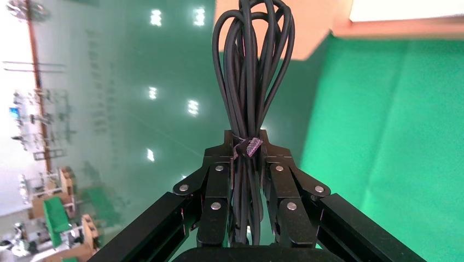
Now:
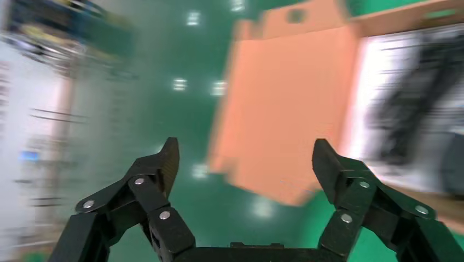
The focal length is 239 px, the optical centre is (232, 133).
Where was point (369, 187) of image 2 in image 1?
on the gripper
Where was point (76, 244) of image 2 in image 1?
on the gripper
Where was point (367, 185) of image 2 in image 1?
on the gripper
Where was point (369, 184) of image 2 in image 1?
on the gripper
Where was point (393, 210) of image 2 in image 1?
on the gripper
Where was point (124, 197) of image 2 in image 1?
on the gripper
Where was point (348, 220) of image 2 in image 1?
on the gripper
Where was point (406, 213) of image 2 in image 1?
on the gripper
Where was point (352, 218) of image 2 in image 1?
on the gripper
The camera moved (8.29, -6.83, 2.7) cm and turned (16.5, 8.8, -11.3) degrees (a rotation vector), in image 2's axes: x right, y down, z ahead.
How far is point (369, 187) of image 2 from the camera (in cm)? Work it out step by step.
Match in image 1: it moves with the camera, so can't triangulate
Depth by eye: about 10.6 cm
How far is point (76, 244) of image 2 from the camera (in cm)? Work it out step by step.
Match in image 1: it moves with the camera, so can't triangulate
Depth by eye: about 7.7 cm
